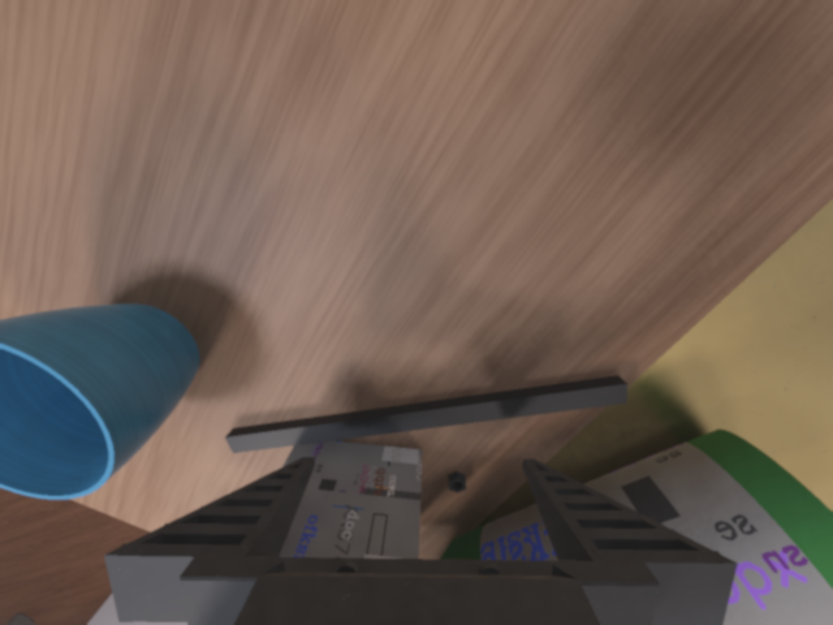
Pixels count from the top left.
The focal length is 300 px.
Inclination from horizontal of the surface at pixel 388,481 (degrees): 90 degrees
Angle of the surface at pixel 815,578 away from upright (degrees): 53 degrees
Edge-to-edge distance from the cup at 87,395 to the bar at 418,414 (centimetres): 2.9 centimetres
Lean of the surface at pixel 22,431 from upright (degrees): 6 degrees
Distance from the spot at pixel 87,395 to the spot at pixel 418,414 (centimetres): 11.8 centimetres
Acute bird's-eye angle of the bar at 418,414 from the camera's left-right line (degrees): 11 degrees
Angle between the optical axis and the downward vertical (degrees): 21 degrees
